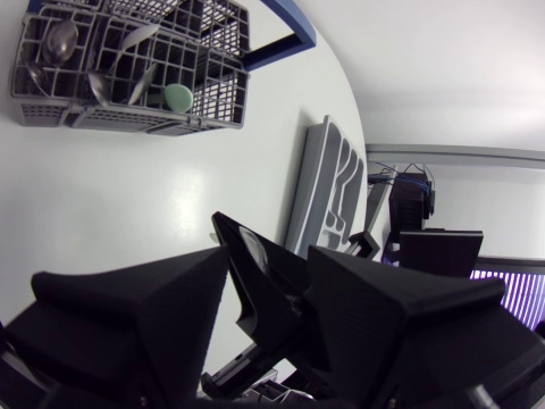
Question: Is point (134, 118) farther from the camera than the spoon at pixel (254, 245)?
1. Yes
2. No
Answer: 1

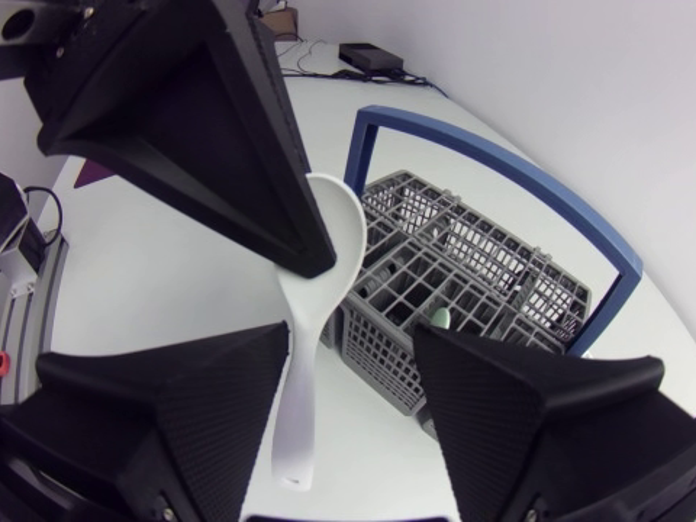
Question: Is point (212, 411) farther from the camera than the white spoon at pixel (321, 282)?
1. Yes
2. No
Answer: 2

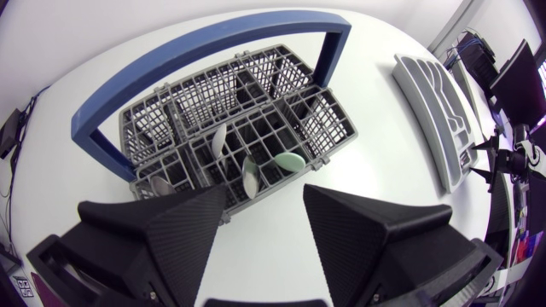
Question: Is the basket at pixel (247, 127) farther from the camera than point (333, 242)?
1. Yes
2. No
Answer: 1

